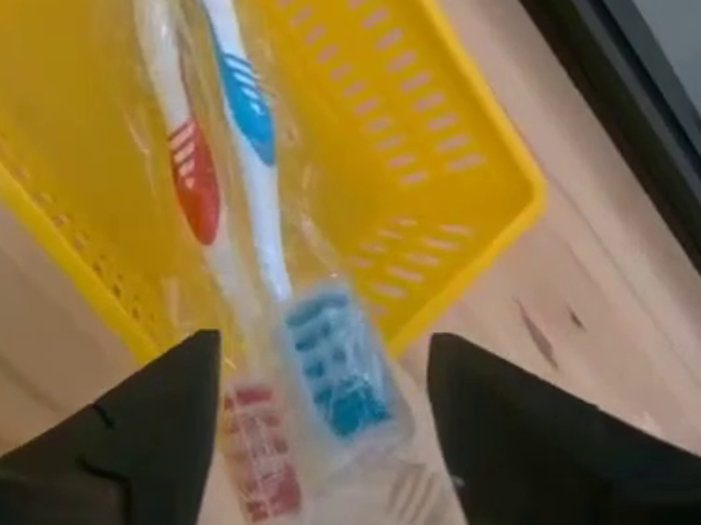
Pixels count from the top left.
**the toothbrush seen at (257, 445) relative to the jaws, all three axes please
A rough figure will do.**
0.02m left, 0.03m down and 0.01m forward.

